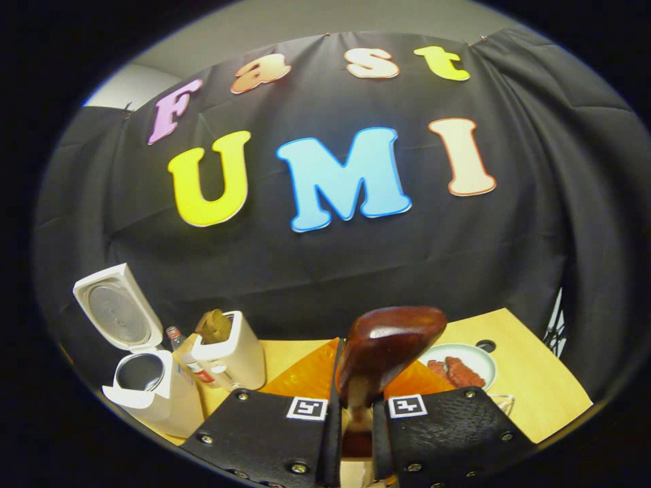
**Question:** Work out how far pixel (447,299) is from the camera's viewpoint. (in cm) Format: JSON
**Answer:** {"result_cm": 61.4}

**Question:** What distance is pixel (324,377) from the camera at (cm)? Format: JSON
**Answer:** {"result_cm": 9.1}

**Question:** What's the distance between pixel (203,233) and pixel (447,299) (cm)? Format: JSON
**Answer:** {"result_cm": 83.8}

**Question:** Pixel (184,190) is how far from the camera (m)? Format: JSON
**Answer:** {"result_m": 0.603}

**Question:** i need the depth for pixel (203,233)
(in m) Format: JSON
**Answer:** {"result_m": 0.645}

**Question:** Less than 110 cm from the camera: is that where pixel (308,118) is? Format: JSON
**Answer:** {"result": true}

